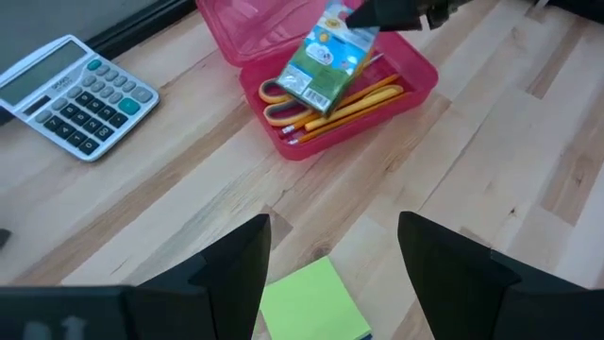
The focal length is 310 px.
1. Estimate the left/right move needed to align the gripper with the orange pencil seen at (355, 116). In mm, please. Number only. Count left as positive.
-51
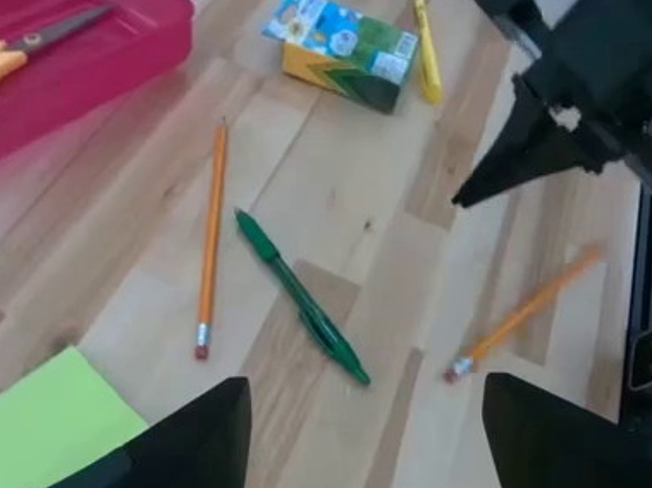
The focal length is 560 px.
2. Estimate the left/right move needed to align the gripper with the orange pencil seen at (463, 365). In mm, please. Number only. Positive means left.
-85
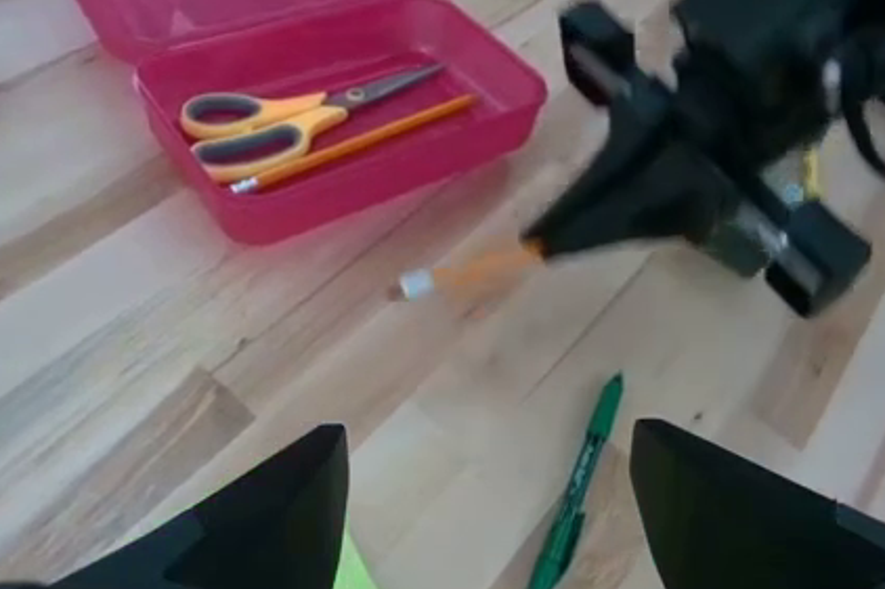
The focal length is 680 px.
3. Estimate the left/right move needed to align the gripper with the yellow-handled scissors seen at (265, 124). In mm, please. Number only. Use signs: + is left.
108
